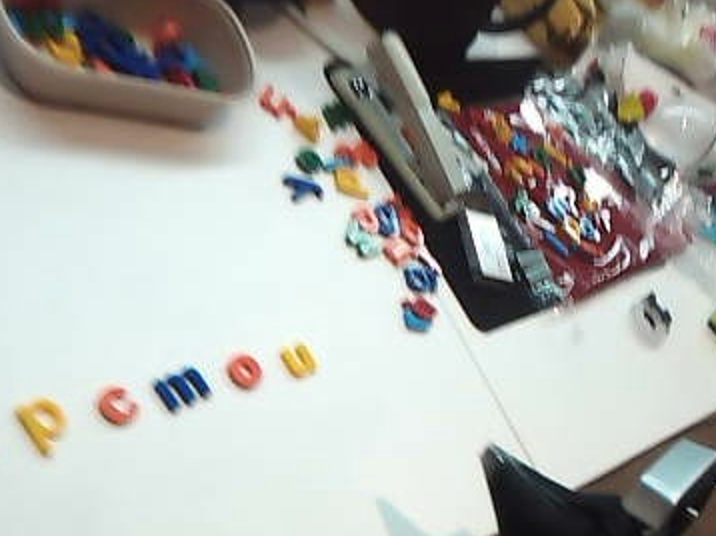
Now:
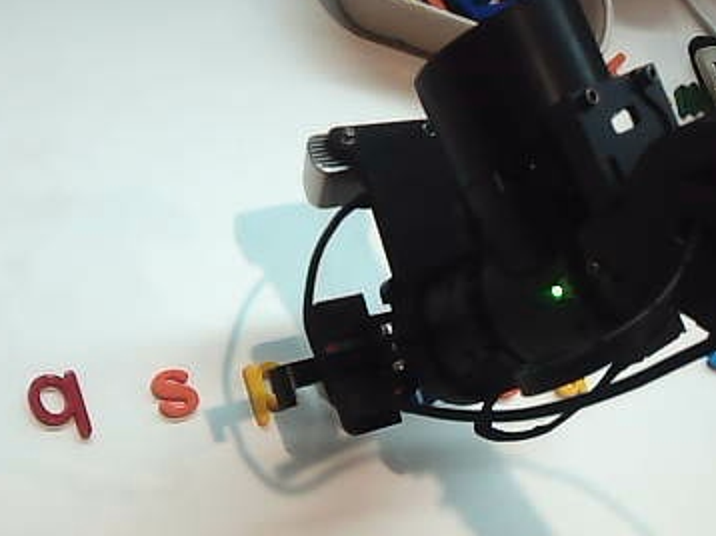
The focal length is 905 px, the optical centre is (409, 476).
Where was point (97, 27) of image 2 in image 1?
out of view
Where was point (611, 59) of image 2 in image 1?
[263, 93]
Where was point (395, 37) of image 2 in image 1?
[75, 103]
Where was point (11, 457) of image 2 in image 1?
out of view
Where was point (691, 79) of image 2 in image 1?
[332, 98]
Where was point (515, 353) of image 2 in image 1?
moved
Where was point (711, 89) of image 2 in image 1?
[350, 104]
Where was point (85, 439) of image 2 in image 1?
out of view
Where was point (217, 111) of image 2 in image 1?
out of view
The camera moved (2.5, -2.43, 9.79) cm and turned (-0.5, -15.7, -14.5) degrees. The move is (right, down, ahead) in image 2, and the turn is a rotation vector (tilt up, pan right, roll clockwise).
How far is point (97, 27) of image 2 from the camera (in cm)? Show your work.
In image 1: out of view, so can't triangulate
Estimated depth ≈ 48.0 cm
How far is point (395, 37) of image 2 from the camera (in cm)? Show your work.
In image 1: (75, 103)
Lens distortion: small
With the camera's turn undone = (75, 103) rotated by (0.5, 15.7, 14.5) degrees = (432, 73)
Parallax in x = 432 - 395 = 37 px
Pixels from centre = 432 - 409 = 23 px
Depth = (focal length · move right - pixels from centre · move ahead) / parallax = (905 · 2.5 - 23 · 9.79) / 37 = (2262.5 - 225.17) / 37 = 2037.33 / 37 = 55.1 cm
